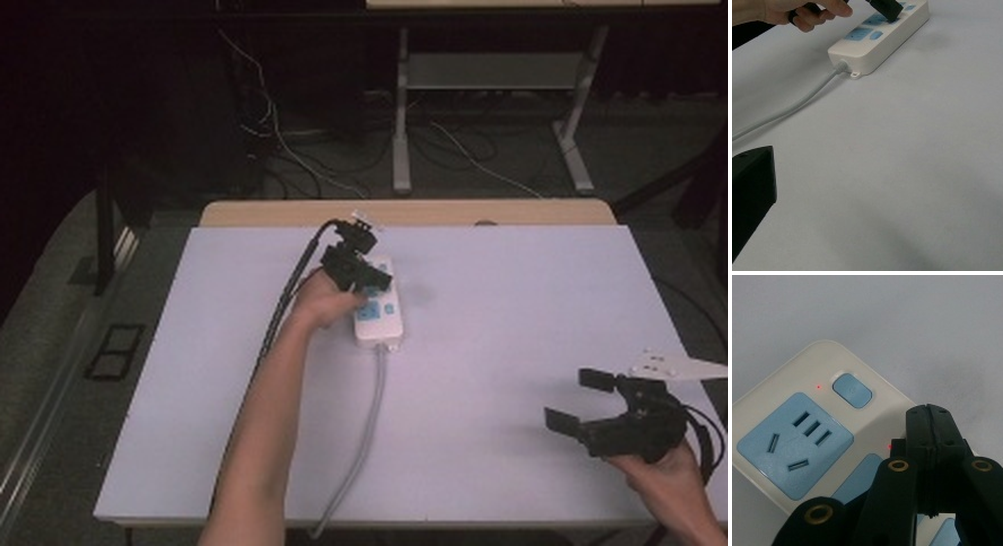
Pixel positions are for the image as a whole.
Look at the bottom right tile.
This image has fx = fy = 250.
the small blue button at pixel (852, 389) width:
12mm
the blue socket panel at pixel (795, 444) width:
34mm
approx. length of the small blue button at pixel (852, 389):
18mm
